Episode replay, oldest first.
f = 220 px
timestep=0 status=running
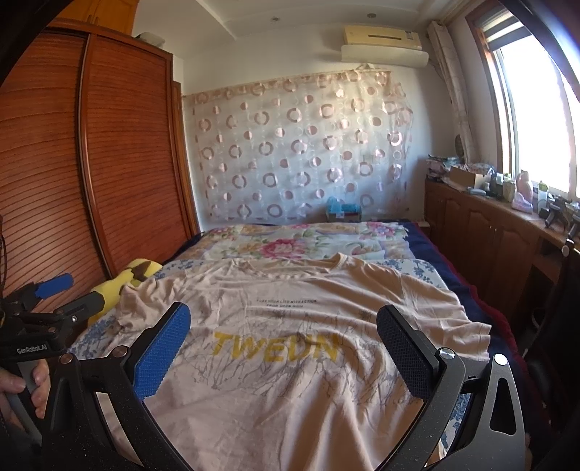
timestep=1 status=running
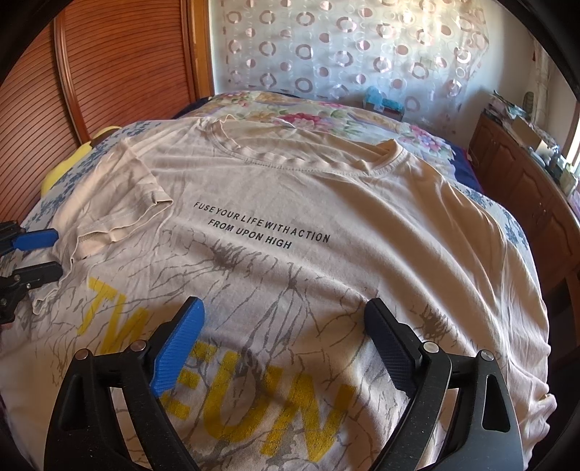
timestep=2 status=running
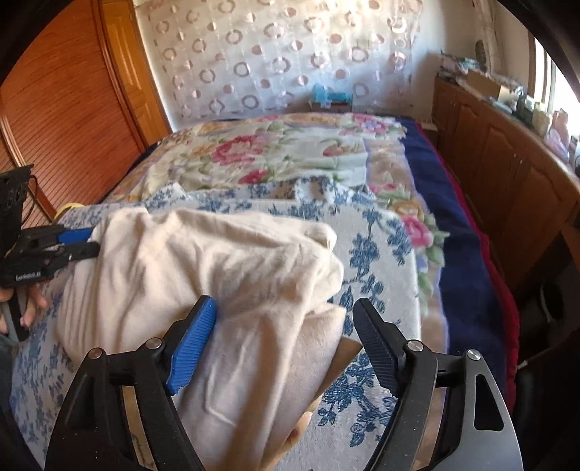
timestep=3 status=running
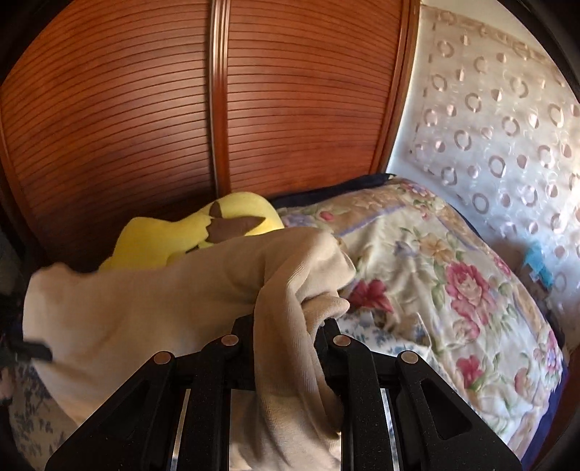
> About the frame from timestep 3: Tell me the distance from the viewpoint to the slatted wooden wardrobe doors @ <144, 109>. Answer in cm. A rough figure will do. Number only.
40
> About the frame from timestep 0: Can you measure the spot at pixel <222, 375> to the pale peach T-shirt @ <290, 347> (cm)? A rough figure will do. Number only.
10
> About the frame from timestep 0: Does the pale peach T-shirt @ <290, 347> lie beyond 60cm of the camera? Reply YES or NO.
NO
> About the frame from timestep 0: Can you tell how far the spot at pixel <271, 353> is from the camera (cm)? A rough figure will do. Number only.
27
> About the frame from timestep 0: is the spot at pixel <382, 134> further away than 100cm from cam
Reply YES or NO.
YES
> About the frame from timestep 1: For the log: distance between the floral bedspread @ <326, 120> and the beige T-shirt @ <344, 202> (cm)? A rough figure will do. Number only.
95
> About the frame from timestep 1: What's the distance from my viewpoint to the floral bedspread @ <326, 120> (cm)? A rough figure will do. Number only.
93
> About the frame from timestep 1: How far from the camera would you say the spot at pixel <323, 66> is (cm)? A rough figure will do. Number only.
139
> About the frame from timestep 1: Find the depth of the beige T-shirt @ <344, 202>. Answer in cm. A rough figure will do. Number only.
16
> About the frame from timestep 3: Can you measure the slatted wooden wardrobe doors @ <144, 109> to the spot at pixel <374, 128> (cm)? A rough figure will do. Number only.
81
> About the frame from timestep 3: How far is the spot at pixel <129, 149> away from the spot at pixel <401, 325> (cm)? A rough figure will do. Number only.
76
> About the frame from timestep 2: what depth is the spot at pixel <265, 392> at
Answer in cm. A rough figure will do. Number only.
8
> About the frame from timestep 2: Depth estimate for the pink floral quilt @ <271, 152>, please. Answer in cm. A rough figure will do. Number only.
86
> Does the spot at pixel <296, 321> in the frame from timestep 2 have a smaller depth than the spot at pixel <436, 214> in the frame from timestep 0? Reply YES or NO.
YES
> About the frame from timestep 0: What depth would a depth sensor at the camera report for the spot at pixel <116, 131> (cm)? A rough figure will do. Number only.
76
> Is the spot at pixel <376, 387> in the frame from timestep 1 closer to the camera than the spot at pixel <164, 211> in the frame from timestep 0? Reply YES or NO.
YES
